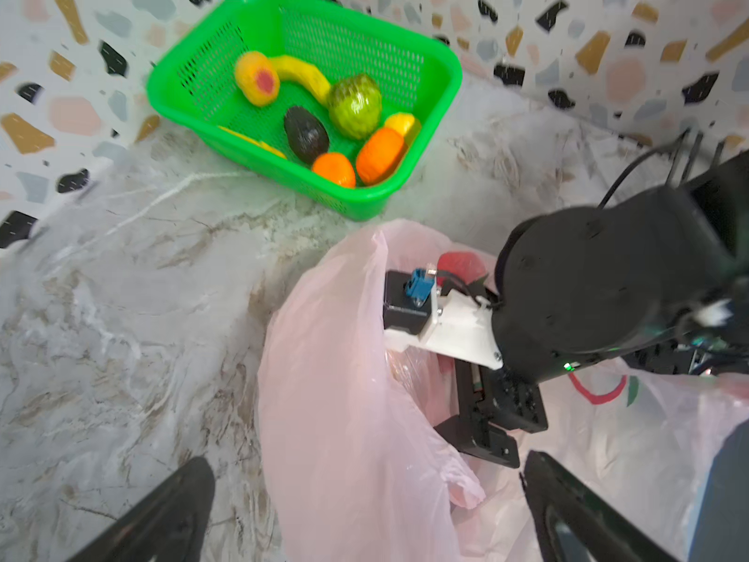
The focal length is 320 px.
[request] Distance from the end of the fingers to the plastic bag at <623, 432>, please.
[reply] 38.4 centimetres
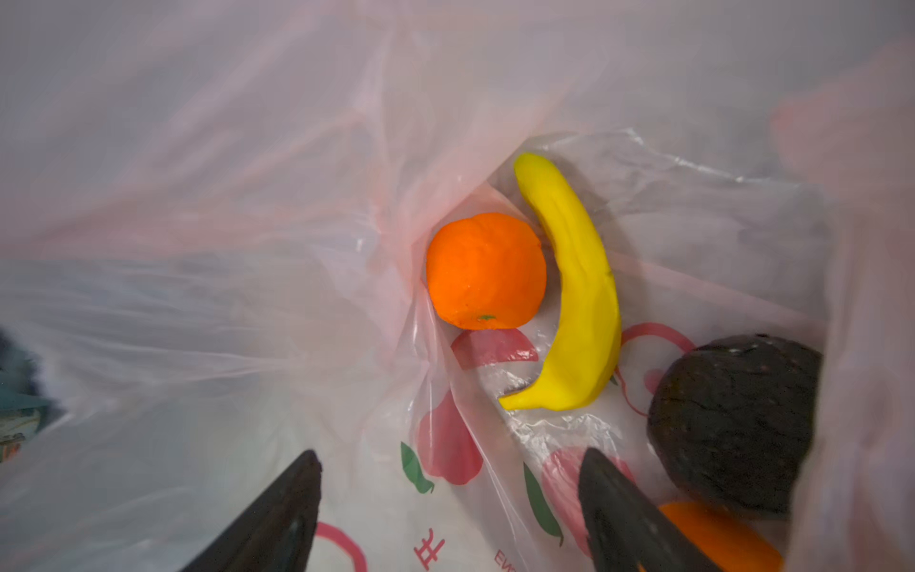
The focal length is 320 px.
[request] Distance from the end of the fingers to the tangerine at <484, 255>, please.
[reply] 9.9 centimetres
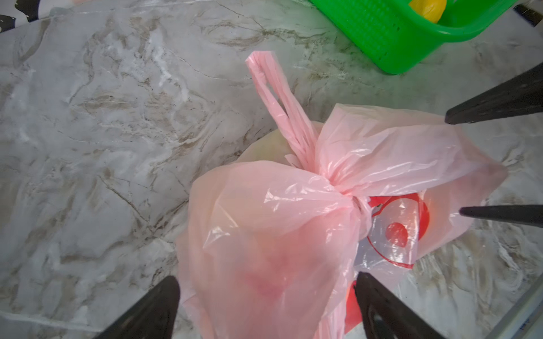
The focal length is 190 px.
[request] Distance from the end of the fingers to the yellow fruit, please.
[reply] 43.3 centimetres
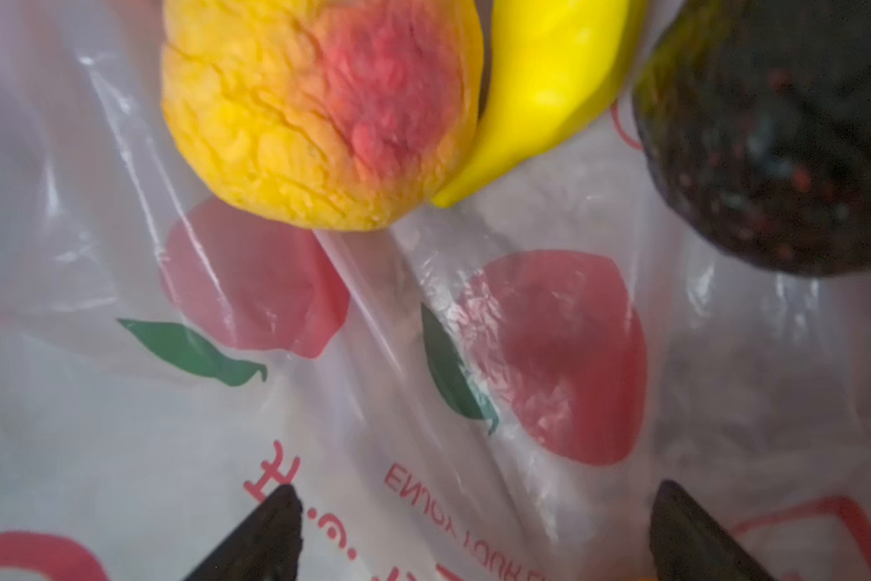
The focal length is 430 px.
[request] Distance from the end of the fingers to the yellow fruit at <323, 55>, please.
[reply] 9.1 centimetres
